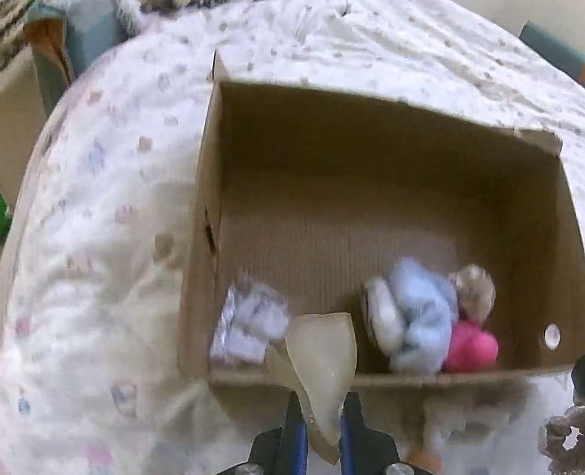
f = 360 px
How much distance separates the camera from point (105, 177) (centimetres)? 33.9
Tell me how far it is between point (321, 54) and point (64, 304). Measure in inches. 28.7
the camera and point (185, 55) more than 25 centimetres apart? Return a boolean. True
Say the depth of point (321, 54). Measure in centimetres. 75.3
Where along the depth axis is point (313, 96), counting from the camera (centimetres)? 23.1
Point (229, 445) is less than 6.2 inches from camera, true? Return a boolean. False
